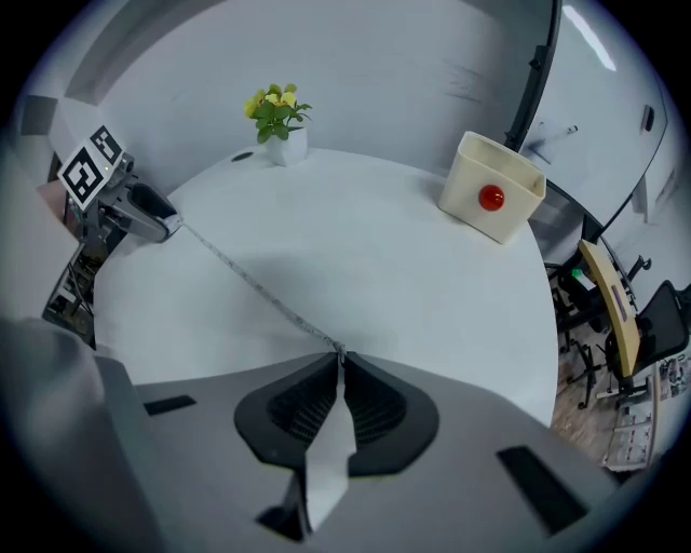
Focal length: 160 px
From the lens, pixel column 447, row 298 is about 134 mm away.
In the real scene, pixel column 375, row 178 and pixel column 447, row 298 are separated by 223 mm, point to point.
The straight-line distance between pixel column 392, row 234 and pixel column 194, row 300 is 224 mm.
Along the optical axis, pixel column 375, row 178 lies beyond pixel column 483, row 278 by 106 mm.
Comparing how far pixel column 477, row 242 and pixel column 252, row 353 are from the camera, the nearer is pixel column 252, row 353.
